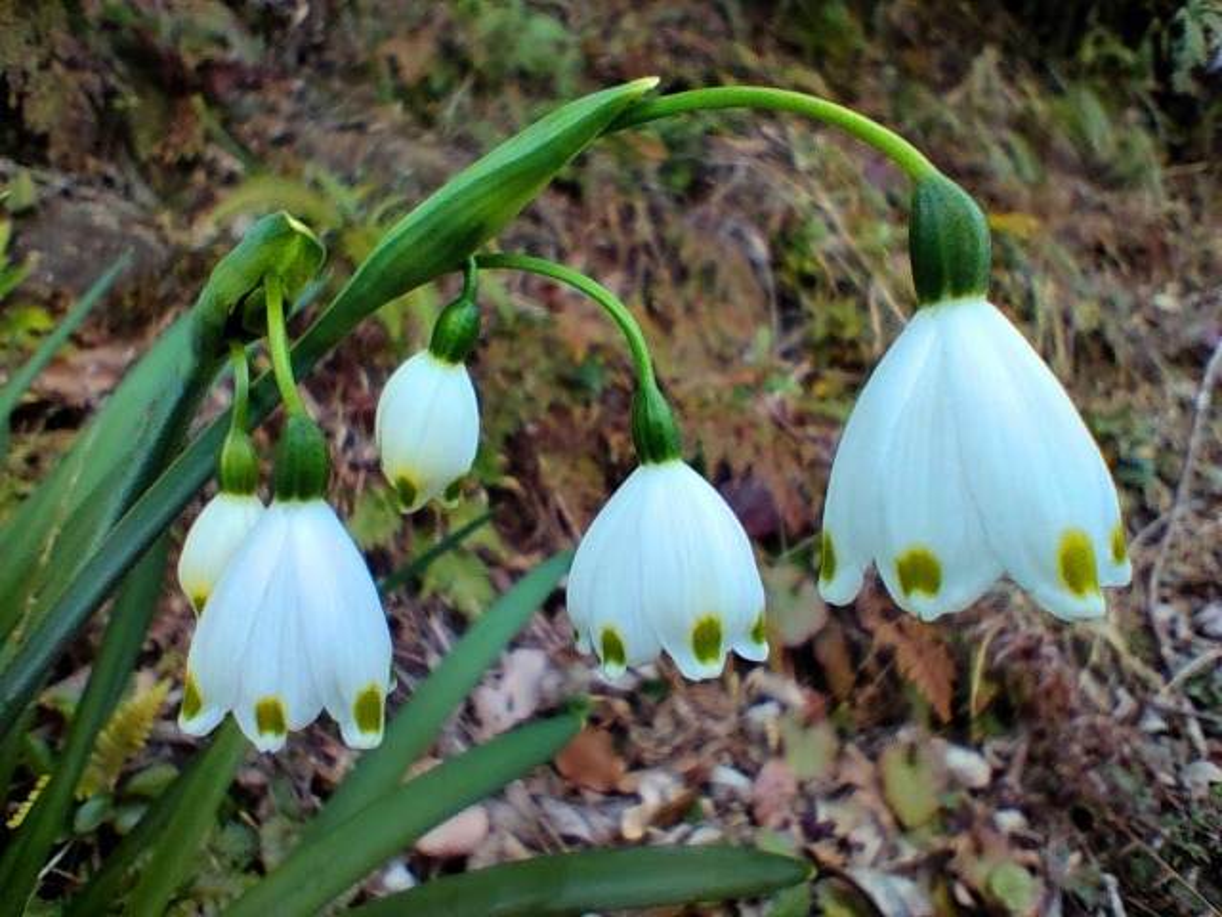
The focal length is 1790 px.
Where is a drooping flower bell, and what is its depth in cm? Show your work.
Position in the image: (969, 451)
Endpoints: (923, 184), (988, 585)
Size in the image = √((988 − 923)² + (585 − 184)²) = 406 px
Physical size ≈ 2.5 cm
Depth = focal length × physical size / size in the image = 1790 × 2.5 / 406 = 11.0 cm
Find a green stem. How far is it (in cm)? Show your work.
Position in the image: (787, 106)
Endpoints: (631, 106), (936, 170)
Size in the image = √((936 − 631)² + (170 − 106)²) = 312 px
Physical size ≈ 2.0 cm
Depth = focal length × physical size / size in the image = 1790 × 2.0 / 312 = 11.5 cm
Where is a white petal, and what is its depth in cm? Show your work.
Position in the image: (1035, 467)
Endpoints: (974, 302), (1089, 616)
Size in the image = √((1089 − 974)² + (616 − 302)²) = 334 px
Physical size ≈ 2.1 cm
Depth = focal length × physical size / size in the image = 1790 × 2.1 / 334 = 11.3 cm
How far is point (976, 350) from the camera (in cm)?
11.2
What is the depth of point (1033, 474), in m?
0.11
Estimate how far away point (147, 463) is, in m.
0.13
